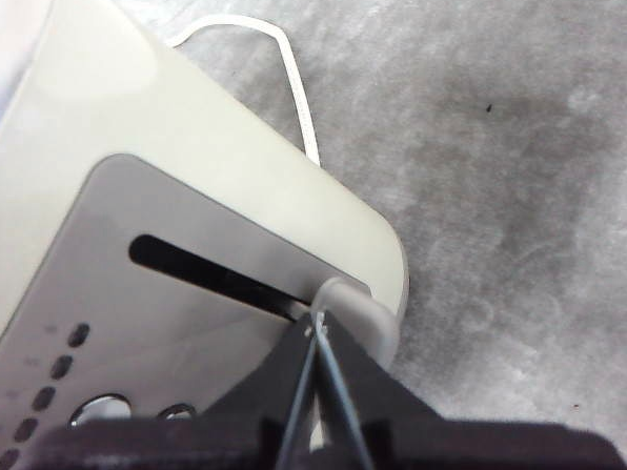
Can you tell how far the button seen at column 354, row 312 is from the camera? (in inches) Answer in JSON.

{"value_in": 5.4}

So which is further, the surface at column 108, row 156 or the surface at column 370, row 342? Answer in JSON.

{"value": "surface at column 370, row 342"}

What's nearer the camera in this picture, the surface at column 402, row 23 or the surface at column 73, row 185? Answer in JSON.

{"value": "surface at column 73, row 185"}

Estimate the camera's range to the surface at column 266, row 247. (in inches) Answer in JSON.

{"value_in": 4.9}

Checking: how far is the surface at column 7, row 348 from my camera right now? (in inches) Answer in JSON.

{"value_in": 3.5}

Is the surface at column 479, row 164 less than 6 inches from the camera? Answer in JSON.

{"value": false}

